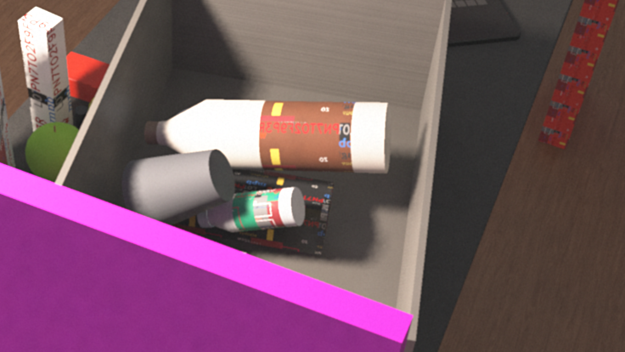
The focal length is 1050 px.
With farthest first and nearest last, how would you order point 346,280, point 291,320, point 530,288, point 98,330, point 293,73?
1. point 530,288
2. point 293,73
3. point 346,280
4. point 98,330
5. point 291,320

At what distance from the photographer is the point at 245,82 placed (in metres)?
1.60

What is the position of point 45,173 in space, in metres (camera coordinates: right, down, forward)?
(-0.350, -0.003, 1.386)

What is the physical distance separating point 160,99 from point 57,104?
17.6 cm

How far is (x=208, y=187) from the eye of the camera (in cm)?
122.7

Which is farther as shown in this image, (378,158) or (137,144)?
(137,144)

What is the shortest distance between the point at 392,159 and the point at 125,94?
40.1 cm

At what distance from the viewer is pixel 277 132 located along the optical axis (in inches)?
51.02

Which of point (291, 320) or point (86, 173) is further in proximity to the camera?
point (86, 173)

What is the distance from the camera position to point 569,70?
9.102 feet

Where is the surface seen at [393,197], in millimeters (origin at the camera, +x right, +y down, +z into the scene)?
(112, 30, 1460)

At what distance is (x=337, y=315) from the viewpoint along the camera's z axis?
0.56 m

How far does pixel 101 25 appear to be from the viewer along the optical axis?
1673 mm

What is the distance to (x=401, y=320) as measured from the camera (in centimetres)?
56.4

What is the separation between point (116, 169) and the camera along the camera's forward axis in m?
1.36

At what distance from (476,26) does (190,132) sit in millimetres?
627

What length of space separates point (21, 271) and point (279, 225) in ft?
2.10
